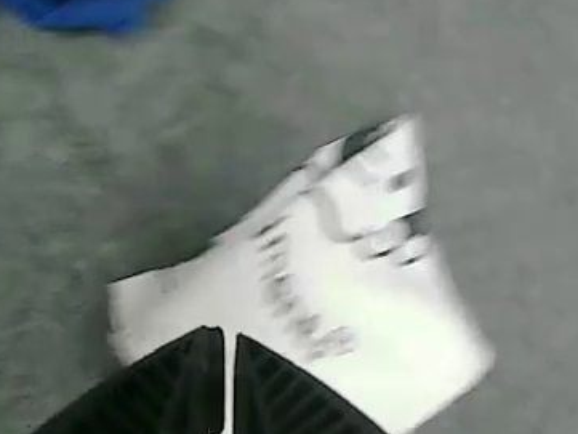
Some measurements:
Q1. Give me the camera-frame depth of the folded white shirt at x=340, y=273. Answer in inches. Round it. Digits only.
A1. 13

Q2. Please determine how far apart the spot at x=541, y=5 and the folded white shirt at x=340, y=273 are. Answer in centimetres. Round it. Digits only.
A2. 23

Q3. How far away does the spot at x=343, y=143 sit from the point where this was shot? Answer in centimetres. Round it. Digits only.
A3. 32

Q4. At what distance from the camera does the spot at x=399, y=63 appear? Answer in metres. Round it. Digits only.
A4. 0.36

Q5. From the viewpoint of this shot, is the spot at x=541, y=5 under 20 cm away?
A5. Nope

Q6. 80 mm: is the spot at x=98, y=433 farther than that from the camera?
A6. Yep

